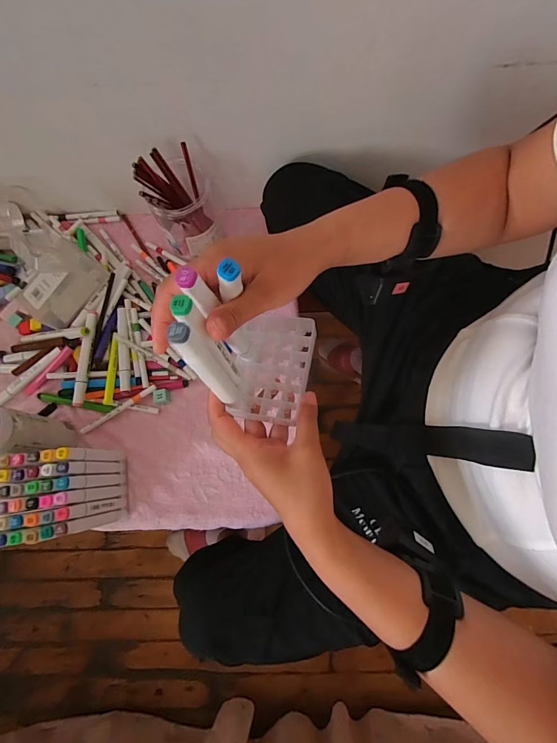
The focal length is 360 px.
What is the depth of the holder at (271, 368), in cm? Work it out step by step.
Edges: (277, 310), (257, 421)
Real span ~ 11.4 cm
Apparent span = sqrt((277 - 257)**2 + (421 - 310)**2) = 113 px
Distance = focal length * real span / apparent span = 360 * 11.4 / 113 = 36.3 cm
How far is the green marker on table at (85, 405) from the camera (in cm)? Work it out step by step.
Edges: (36, 395), (112, 409)
Real span ~ 12.6 cm
Apparent span = sqrt((112 - 36)**2 + (409 - 395)**2) = 77 px
Distance = focal length * real span / apparent span = 360 * 12.6 / 77 = 58.9 cm
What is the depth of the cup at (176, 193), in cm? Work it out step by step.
Edges: (152, 148), (203, 249)
Real span ~ 18.4 cm
Apparent span = sqrt((203 - 152)**2 + (249 - 148)**2) = 113 px
Distance = focal length * real span / apparent span = 360 * 18.4 / 113 = 58.6 cm
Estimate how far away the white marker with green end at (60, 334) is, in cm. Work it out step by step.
Edges: (21, 338), (90, 332)
Real span ~ 11.5 cm
Apparent span = sqrt((90 - 21)**2 + (338 - 332)**2) = 69 px
Distance = focal length * real span / apparent span = 360 * 11.5 / 69 = 60.0 cm
